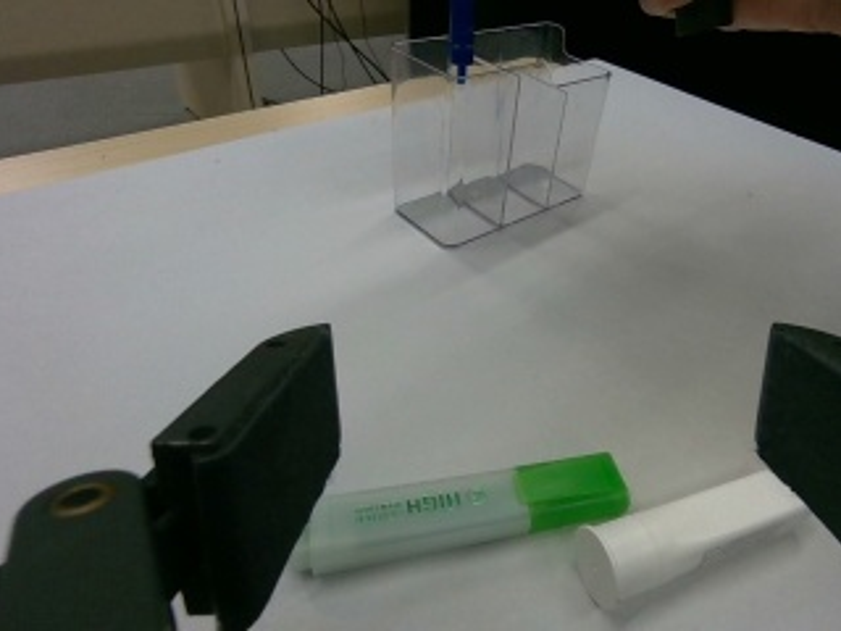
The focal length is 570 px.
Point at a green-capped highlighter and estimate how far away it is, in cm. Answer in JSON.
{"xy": [371, 527], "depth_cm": 19.0}
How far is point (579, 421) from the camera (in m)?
0.252
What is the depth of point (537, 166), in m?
0.352
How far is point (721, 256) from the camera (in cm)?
36.8
